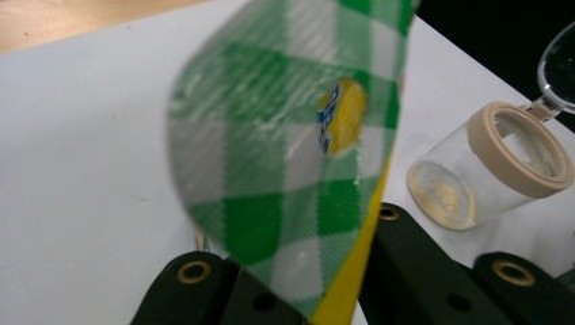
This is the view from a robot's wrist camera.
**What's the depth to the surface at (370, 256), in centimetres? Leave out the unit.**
7.2

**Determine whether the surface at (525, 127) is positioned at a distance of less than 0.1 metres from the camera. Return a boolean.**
false

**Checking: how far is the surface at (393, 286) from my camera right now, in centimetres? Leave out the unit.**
6.0

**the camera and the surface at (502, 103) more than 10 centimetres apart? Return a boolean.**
true

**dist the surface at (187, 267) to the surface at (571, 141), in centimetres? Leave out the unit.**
56.8

